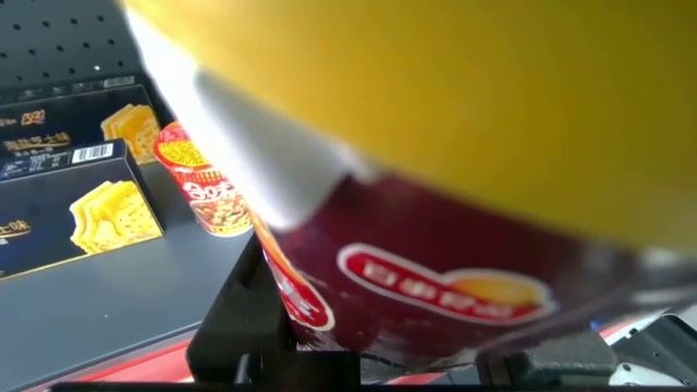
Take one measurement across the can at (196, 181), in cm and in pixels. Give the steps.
Real size ≈ 11.6 cm
Opposite edges: (158, 136), (240, 233)
Size in pixels = sqrt((240 - 158)^2 + (233 - 136)^2) = 127 px
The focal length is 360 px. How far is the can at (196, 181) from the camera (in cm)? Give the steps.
Depth = focal length * real size / size in pixels = 360 * 11.6 / 127 = 32.9 cm
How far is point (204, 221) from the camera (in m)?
0.34
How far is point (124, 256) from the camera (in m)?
0.33
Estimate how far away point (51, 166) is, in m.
0.27
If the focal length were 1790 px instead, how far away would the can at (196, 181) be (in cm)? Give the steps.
Depth = focal length * real size / size in pixels = 1790 * 11.6 / 127 = 163.5 cm
